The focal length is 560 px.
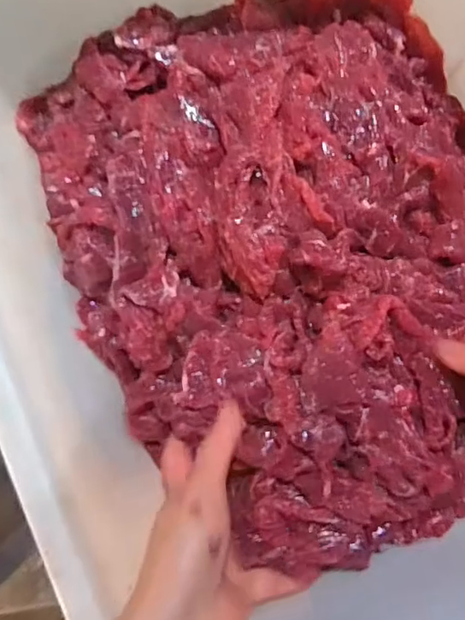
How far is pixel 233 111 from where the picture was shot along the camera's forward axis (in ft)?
1.20

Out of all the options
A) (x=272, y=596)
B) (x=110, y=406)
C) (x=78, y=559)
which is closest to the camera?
(x=78, y=559)

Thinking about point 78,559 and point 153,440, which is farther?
point 153,440

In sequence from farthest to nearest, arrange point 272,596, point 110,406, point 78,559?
1. point 110,406
2. point 272,596
3. point 78,559

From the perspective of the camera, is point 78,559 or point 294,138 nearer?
point 78,559

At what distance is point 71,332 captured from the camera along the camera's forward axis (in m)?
0.38

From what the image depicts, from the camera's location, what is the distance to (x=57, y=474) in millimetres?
313

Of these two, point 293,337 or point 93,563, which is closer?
point 93,563

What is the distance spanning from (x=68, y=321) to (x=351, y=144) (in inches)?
8.57

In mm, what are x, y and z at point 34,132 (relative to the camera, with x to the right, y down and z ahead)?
(-135, -125, 408)

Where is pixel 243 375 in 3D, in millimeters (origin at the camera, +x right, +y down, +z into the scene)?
(9, 41, 360)

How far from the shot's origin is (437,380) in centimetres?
34.6

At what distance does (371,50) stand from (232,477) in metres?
0.31

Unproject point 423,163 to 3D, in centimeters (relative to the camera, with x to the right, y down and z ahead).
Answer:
(12.6, -9.6, 34.8)

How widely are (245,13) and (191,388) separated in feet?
0.85

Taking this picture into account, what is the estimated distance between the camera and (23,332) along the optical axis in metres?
0.34

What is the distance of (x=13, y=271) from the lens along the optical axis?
0.35m

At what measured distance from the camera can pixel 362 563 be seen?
356 mm

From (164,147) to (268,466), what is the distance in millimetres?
213

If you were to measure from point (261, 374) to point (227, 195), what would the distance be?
11.5 centimetres

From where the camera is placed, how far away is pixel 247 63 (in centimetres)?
37.4

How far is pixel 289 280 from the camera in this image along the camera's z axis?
36.4 cm

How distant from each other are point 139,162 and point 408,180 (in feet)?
0.58
